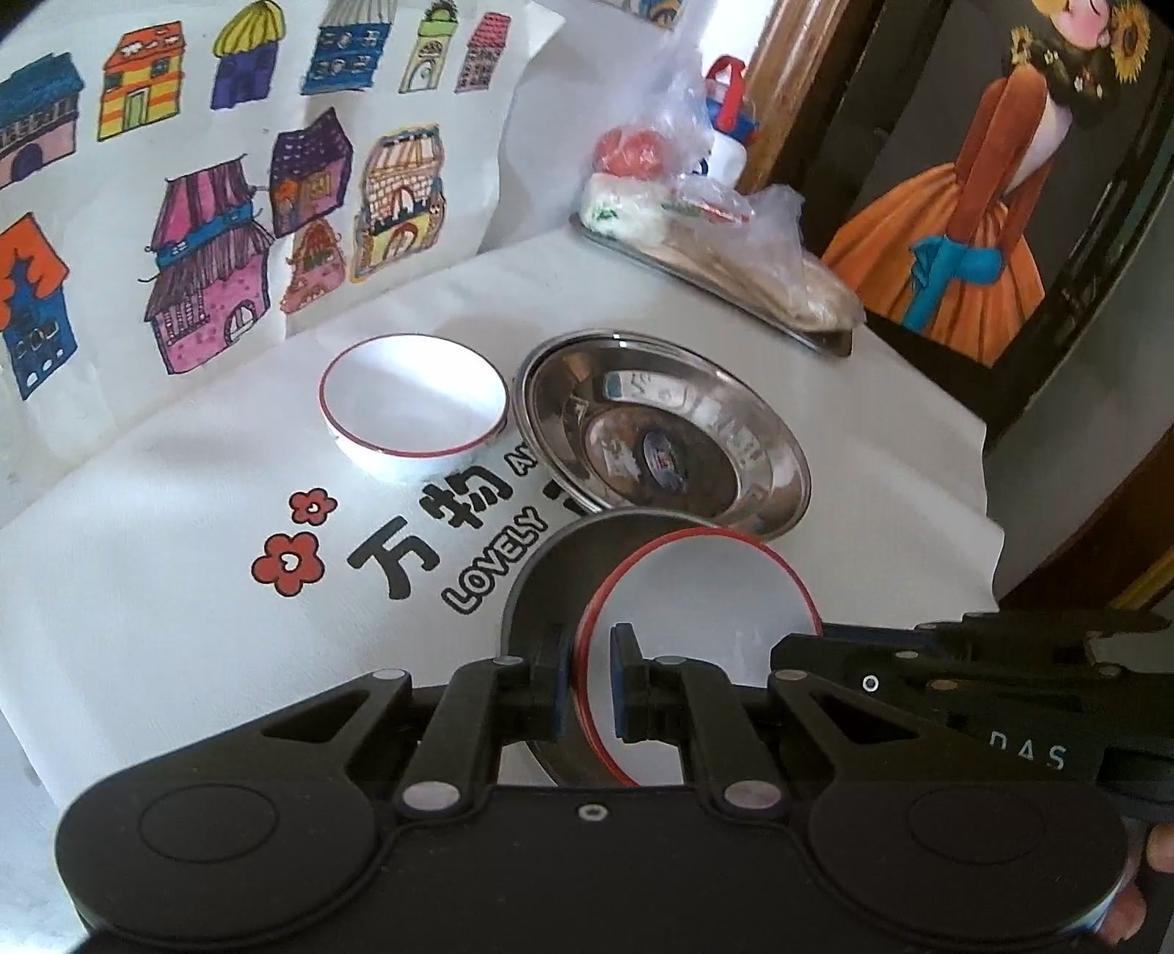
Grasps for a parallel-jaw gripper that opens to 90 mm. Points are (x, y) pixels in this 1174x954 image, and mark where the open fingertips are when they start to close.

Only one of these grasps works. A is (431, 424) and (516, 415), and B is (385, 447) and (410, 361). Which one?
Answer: B

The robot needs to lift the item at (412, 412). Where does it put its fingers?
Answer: [[431, 428], [522, 447]]

